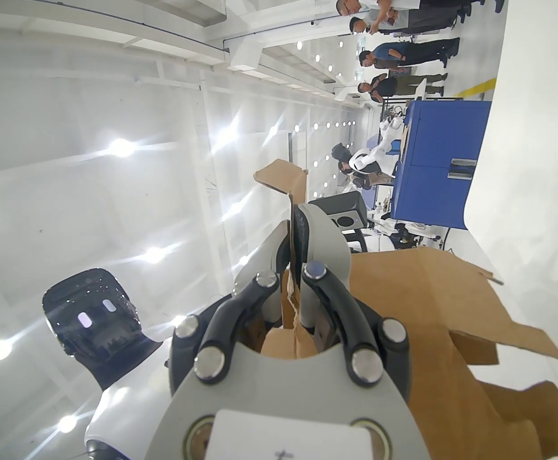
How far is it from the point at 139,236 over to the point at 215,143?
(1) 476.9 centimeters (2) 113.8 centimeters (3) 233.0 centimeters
(3)

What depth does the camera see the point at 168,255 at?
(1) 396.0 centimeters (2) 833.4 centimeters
(1)

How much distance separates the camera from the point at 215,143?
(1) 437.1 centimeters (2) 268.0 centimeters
(1)

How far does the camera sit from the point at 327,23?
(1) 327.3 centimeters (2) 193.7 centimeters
(1)

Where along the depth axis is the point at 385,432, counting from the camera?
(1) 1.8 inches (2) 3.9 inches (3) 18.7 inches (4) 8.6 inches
(1)

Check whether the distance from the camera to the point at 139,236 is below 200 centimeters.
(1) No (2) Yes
(1)

